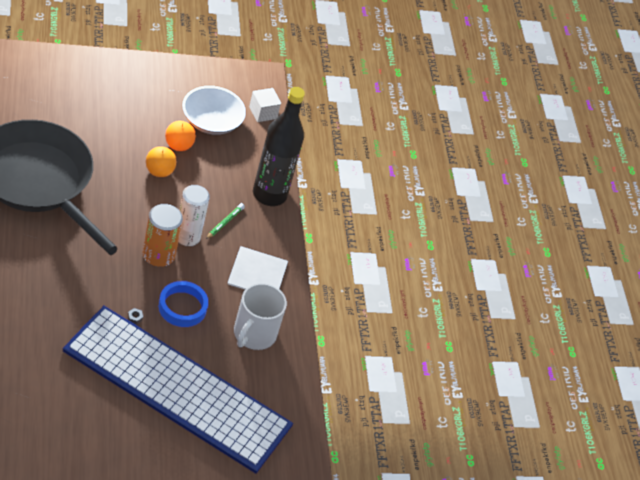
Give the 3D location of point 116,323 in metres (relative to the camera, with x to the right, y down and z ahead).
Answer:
(-0.388, 0.159, 2.730)

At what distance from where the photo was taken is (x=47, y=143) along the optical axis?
3.00 metres

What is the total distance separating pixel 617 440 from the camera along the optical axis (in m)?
3.90

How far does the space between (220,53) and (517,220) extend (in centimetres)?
108.3

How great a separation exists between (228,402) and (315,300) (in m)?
1.35

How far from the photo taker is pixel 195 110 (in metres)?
3.15

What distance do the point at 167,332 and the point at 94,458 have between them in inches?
12.44

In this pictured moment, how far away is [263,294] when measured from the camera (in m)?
2.78

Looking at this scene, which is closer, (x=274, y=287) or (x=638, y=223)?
(x=274, y=287)

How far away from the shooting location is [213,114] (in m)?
3.16

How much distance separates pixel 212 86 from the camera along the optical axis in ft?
10.56

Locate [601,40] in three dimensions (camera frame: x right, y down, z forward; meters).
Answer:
(0.985, -0.698, 5.007)

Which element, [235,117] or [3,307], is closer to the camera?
[3,307]

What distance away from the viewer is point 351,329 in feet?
12.97

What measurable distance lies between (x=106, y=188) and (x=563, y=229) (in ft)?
6.05

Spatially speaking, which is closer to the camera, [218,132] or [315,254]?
[218,132]

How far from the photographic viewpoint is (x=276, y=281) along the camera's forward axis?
113.72 inches
